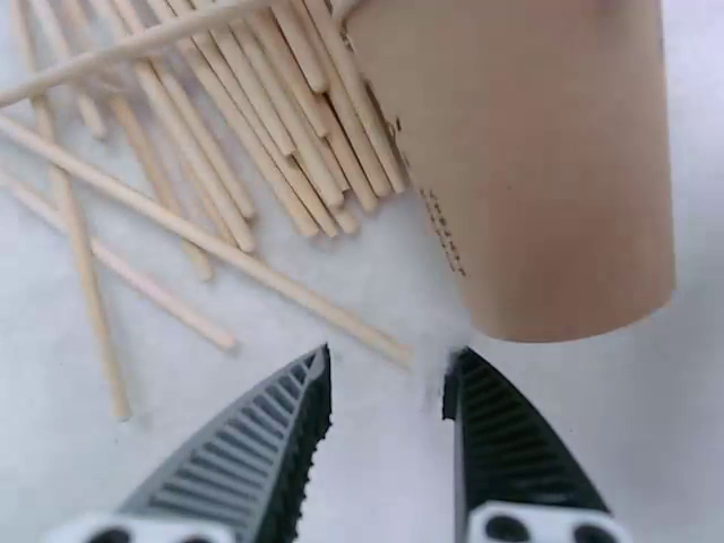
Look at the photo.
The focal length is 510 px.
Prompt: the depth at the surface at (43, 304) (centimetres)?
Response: That's 18.9 cm.

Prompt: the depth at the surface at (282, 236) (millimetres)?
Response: Roughly 174 mm from the viewpoint.

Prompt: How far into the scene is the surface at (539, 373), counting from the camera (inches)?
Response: It's 6.7 in away.

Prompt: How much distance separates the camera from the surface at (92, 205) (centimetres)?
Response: Somewhere near 18.0 cm.

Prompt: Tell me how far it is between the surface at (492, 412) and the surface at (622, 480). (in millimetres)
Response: I get 103 mm.

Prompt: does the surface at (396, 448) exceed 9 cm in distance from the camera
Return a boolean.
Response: true

